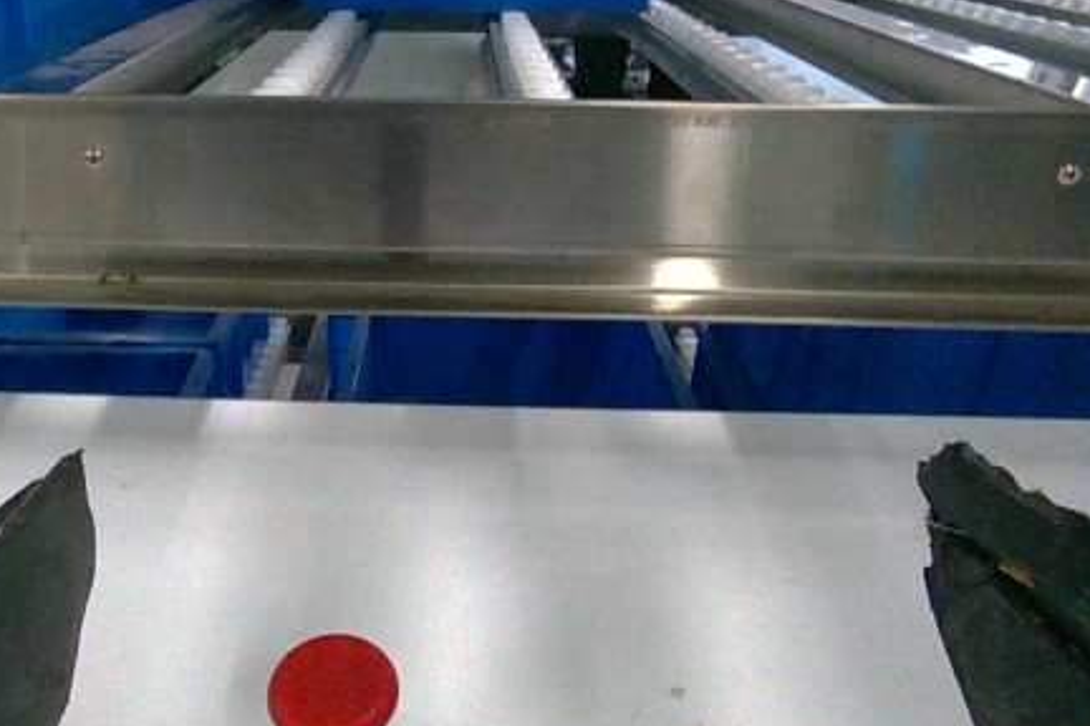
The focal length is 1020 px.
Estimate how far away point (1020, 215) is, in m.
0.43
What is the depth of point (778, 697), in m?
0.38
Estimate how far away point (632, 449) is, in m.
0.50
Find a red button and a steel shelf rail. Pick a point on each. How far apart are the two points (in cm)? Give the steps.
Red button: pixel (334, 686), depth ≈ 29.8 cm
Steel shelf rail: pixel (1020, 207), depth ≈ 42.4 cm
Difference in the image plane ≈ 32.0 cm
Depth difference = 42.4 - 29.8 = 12.6 cm
Total distance = √(difference in the image plane² + depth difference²) = √(32.0² + 12.6²) = 34.4 cm
